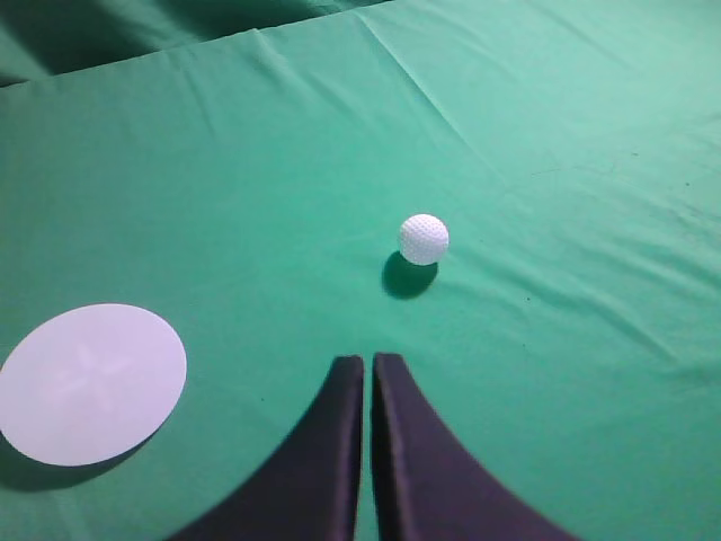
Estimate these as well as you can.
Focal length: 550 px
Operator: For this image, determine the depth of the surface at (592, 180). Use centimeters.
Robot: Approximately 50.4 cm.
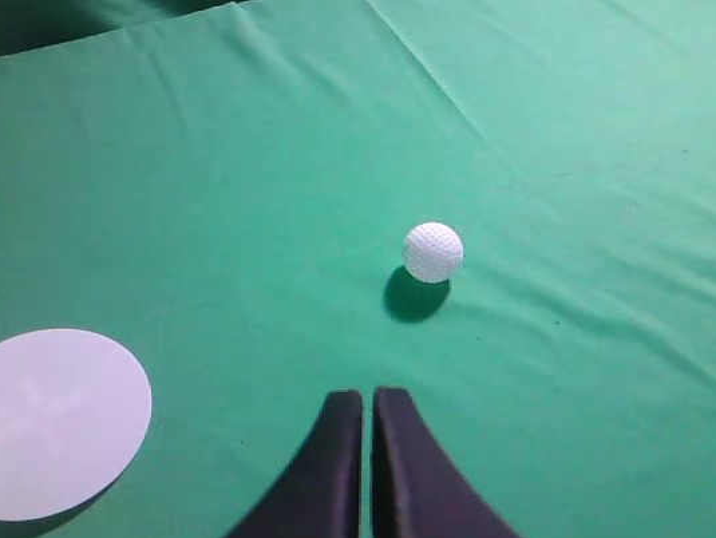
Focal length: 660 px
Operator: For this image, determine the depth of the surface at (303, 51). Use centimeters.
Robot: Approximately 63.0 cm.
